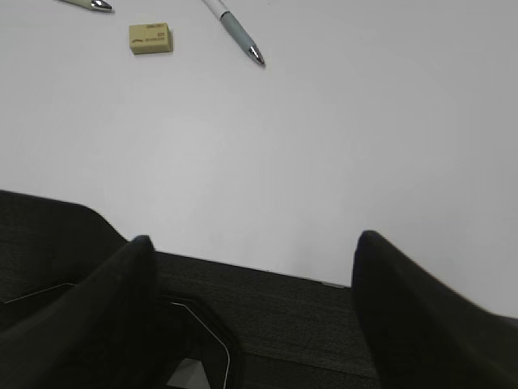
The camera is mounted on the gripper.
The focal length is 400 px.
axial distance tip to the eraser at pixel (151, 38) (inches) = 9.8
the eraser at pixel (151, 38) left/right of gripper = left
